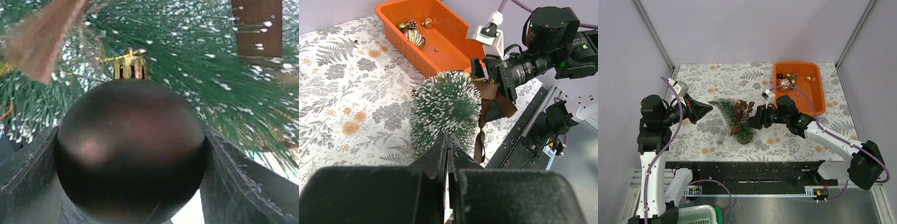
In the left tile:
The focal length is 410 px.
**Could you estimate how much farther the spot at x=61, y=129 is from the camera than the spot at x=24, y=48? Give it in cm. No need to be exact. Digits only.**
3

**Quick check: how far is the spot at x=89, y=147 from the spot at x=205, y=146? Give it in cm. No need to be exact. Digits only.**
4

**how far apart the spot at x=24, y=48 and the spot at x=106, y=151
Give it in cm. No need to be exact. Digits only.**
4

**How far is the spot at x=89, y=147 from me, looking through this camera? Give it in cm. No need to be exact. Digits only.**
12

